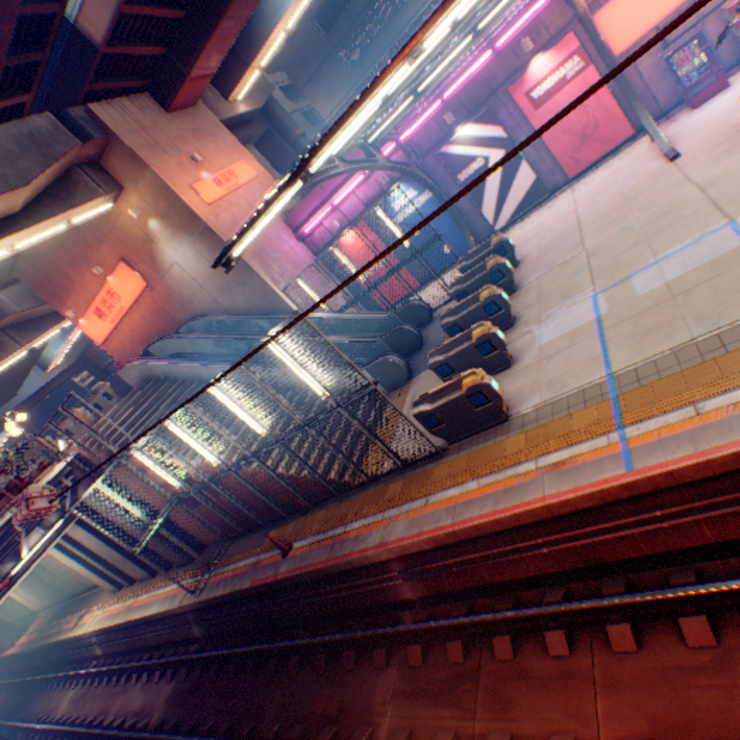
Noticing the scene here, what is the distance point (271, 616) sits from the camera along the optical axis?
13.6 m

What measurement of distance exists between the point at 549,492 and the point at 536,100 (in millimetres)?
15292

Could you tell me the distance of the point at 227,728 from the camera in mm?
11572

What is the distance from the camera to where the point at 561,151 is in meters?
17.1

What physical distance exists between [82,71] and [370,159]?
460 inches

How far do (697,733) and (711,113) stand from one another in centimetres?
1620

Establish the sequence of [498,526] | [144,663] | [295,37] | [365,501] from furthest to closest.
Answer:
[295,37], [144,663], [365,501], [498,526]

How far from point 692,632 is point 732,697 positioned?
729 millimetres

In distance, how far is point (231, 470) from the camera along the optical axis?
46.6ft

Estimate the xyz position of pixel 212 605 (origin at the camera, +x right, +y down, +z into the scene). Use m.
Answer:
(-5.16, 7.70, 15.44)

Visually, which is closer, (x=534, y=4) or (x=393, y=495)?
(x=393, y=495)

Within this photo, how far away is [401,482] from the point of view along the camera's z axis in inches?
450

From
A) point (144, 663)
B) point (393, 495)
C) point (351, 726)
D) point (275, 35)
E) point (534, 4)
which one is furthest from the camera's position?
point (275, 35)

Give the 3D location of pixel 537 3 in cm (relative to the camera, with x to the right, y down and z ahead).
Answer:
(551, -1202, 1402)

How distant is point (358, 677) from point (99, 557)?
17.1 metres

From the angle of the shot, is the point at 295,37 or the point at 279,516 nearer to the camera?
the point at 279,516

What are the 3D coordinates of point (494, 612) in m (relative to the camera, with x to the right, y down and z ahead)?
(2.18, 4.20, 8.02)

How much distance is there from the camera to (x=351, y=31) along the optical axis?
1339 inches

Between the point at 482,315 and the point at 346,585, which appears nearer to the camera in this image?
the point at 346,585

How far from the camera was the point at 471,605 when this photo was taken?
893cm

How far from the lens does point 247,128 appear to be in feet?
89.4

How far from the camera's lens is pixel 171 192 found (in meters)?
18.7

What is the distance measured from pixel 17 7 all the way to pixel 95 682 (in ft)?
79.1
